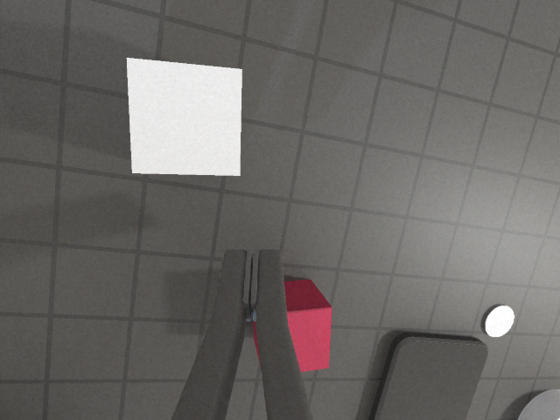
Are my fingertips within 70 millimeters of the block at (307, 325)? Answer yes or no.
yes
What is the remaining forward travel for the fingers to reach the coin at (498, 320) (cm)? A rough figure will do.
approx. 2 centimeters
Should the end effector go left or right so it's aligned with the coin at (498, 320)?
right
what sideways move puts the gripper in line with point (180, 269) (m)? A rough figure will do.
0.04 meters left
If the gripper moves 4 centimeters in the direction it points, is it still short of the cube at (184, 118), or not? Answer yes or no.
no
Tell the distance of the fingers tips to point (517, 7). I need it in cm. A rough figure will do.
approx. 20 centimeters
